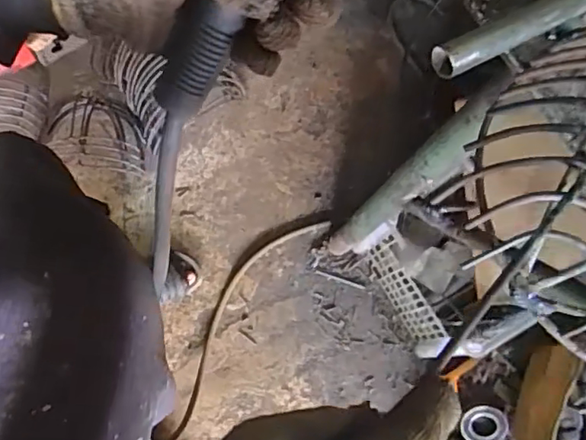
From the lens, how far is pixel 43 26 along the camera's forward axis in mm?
324

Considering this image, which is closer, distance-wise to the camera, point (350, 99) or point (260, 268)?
point (260, 268)

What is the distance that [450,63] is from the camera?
39.1 cm

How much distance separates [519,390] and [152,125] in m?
0.937

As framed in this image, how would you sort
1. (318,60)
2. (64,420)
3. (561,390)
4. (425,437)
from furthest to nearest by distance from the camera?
(318,60) > (561,390) > (64,420) > (425,437)

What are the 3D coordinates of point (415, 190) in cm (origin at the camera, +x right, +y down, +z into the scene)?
(16.8, -4.2, 79.7)

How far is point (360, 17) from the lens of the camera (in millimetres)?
1468

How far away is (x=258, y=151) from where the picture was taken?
1339 mm

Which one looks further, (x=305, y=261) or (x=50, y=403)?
(x=305, y=261)

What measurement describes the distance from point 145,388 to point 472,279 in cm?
94.8

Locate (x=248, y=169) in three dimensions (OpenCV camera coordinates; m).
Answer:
(-0.108, -0.120, 1.330)

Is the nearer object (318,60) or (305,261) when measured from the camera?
(305,261)

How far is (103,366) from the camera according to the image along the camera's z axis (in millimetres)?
267

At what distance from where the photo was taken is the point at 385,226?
1083 mm

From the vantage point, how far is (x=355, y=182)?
130.8 cm

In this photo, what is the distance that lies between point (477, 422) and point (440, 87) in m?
0.789

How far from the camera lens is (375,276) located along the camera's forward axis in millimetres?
1269

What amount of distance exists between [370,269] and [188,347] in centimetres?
43.5

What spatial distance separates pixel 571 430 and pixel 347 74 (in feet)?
3.016

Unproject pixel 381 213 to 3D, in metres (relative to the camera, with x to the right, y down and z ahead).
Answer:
(0.144, -0.012, 0.944)

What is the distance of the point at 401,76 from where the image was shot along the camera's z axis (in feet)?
4.822

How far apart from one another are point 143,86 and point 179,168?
20.4 cm

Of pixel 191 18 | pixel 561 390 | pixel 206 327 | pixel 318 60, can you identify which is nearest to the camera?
pixel 191 18
